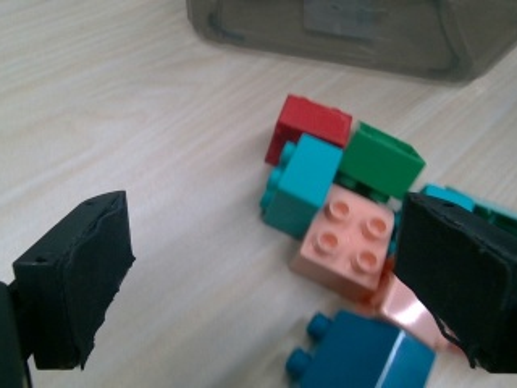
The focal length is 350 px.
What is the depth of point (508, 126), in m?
0.21
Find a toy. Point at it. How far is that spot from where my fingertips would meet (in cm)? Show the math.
Where the fingertips would meet: at (264, 214), depth ≈ 11.2 cm
Toy: at (299, 180), depth ≈ 13.9 cm
Forward = object depth - fingertip depth = 13.9 - 11.2 = 2.7 cm
Right of the fingertips ≈ 1.7 cm
Down from the fingertips ≈ -1.2 cm
Distance = √(forward² + right² + down²) = √(2.7² + 1.7² + (-1.2)²) = 3.4 cm
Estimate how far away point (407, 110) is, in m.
0.21
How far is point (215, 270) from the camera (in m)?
0.15
